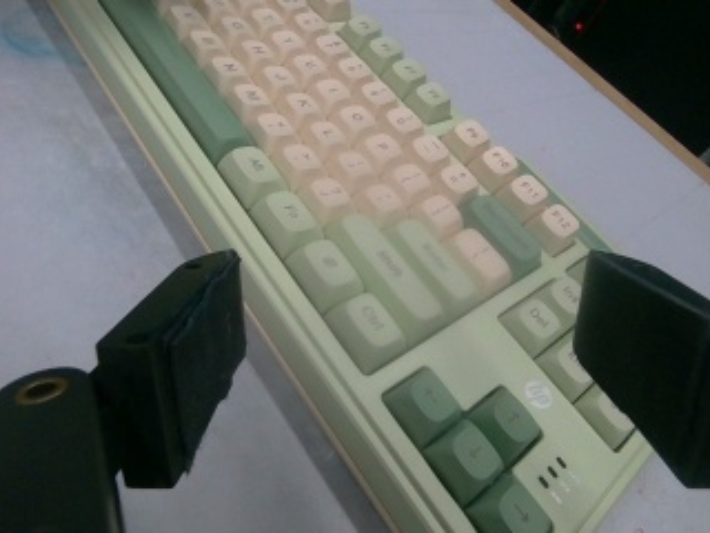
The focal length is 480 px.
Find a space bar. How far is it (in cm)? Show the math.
Position in the image: (207, 116)
Edge pixels: (157, 85), (191, 61)
Size in the image = sqrt((191 - 157)**2 + (85 - 61)**2) = 42 px
True size ~ 1.7 cm
Distance from the camera = focal length * true size / size in the image = 480 * 1.7 / 42 = 19.4 cm
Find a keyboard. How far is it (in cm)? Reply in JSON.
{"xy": [413, 245], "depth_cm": 17.4}
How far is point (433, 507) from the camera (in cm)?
12.7
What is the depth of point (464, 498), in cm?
13.0
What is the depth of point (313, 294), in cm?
15.4
